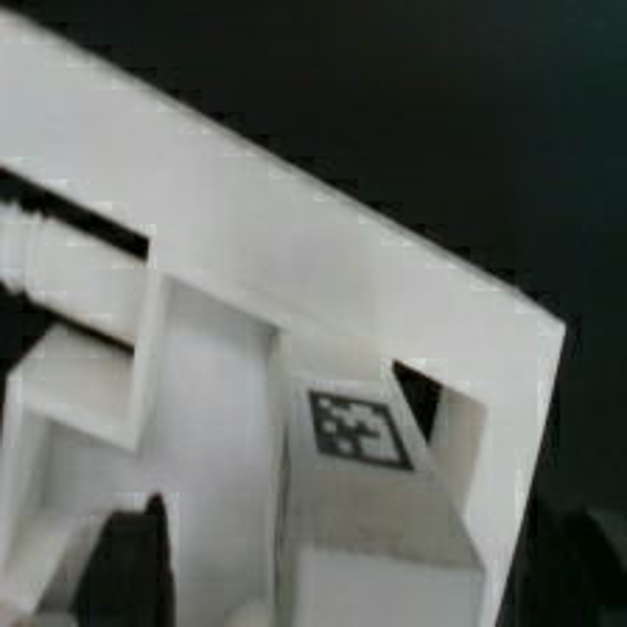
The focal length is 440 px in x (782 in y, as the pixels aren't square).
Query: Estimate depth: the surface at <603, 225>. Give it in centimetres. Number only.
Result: 16.6
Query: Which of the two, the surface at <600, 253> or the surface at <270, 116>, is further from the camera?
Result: surface at <600, 253>
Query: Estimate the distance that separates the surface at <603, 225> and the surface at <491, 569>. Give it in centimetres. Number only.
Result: 8.5
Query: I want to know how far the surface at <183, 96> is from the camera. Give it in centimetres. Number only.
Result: 14.0
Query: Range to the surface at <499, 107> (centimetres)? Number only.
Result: 15.4
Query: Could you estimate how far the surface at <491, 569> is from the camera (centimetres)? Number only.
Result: 14.6
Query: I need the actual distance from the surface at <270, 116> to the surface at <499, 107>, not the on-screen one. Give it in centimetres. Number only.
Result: 7.9
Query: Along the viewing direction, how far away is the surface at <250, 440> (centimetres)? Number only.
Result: 15.8
